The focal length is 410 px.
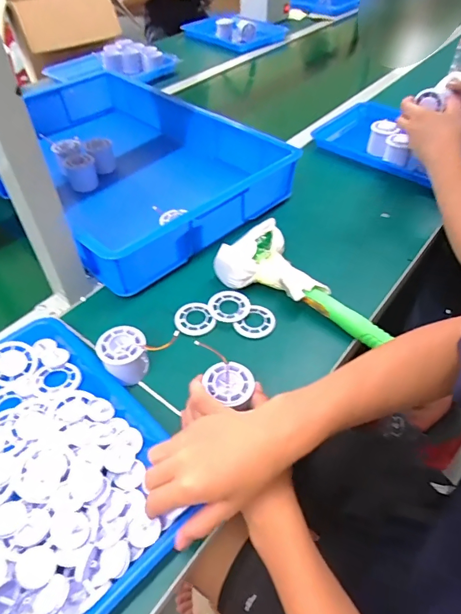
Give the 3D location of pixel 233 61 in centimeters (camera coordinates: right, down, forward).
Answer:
(1.3, -110.1, 182.9)

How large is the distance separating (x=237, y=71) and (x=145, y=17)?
2.971 ft

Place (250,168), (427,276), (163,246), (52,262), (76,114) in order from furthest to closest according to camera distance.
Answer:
(76,114) → (250,168) → (427,276) → (163,246) → (52,262)

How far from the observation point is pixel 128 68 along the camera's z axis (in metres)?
1.31

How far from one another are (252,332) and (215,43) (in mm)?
1687

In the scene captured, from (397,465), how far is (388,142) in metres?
0.67

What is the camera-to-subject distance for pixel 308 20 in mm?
2203

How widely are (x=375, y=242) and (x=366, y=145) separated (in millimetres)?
266

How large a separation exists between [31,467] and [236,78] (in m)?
2.01

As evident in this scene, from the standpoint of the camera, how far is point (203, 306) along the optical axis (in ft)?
1.94

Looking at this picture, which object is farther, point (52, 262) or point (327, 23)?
point (327, 23)

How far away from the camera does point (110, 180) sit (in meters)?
0.86

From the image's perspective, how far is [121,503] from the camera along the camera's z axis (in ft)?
1.32

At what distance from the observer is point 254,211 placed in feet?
2.66

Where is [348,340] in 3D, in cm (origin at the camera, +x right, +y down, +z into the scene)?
(16.2, 4.6, 56.1)

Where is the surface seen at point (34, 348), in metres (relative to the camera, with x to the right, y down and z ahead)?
(-0.255, 0.054, 0.532)

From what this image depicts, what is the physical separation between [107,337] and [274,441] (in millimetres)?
246

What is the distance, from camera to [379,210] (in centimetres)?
77.0

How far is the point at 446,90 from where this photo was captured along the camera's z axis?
0.81 meters

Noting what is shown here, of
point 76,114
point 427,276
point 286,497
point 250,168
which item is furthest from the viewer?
point 76,114

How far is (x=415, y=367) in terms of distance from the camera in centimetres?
40.8

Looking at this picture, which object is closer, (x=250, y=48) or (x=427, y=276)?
(x=427, y=276)
